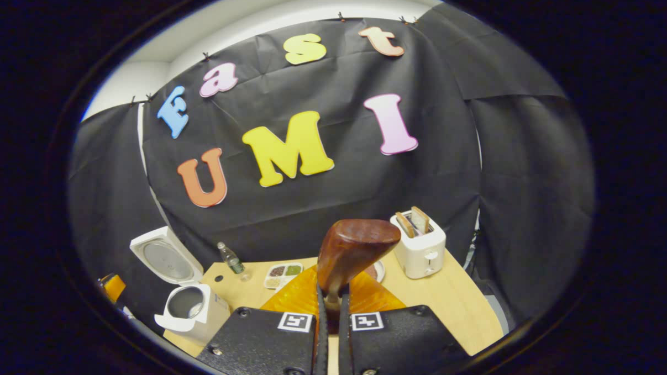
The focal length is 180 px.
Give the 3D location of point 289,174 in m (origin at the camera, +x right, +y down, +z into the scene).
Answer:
(-0.195, -0.068, 0.782)

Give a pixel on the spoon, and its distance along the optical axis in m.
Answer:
[354, 249], 0.069 m

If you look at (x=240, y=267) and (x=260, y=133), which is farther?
(x=260, y=133)

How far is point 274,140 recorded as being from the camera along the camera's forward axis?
746 mm

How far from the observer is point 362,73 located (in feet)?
2.199

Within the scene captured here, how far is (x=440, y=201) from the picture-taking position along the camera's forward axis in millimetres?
776

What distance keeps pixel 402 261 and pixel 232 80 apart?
1200 millimetres

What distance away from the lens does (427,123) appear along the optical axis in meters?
0.703

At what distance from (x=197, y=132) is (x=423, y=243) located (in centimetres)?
113.5

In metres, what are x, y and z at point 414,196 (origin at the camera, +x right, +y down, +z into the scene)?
(0.381, 0.044, 0.781)

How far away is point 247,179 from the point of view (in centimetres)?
77.8

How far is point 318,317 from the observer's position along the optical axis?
67mm

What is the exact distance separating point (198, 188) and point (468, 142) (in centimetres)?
144.8

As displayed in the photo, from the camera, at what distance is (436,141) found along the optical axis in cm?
71.7

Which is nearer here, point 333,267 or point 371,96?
point 333,267

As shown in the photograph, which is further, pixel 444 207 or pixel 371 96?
pixel 444 207

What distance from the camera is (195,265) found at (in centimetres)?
37.5

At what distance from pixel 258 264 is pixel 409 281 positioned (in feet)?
2.222
